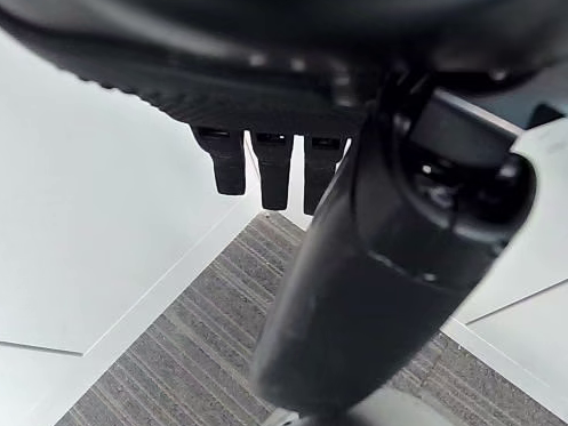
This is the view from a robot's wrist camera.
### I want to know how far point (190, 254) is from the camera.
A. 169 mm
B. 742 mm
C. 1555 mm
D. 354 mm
B

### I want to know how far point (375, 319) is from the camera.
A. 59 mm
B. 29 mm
A

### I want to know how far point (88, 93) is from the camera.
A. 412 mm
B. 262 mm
A

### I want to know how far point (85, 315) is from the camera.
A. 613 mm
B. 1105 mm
A

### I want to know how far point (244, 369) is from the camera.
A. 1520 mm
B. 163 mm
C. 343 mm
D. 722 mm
D

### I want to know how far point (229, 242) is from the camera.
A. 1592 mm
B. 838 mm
B

